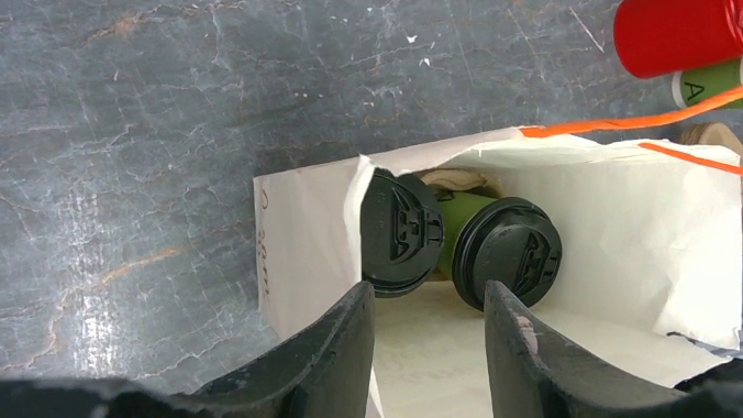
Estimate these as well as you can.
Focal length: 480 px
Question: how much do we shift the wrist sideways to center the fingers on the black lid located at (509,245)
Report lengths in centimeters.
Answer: Approximately 5.7 centimeters right.

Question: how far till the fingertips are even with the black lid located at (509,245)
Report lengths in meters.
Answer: The black lid located at (509,245) is 0.130 meters ahead.

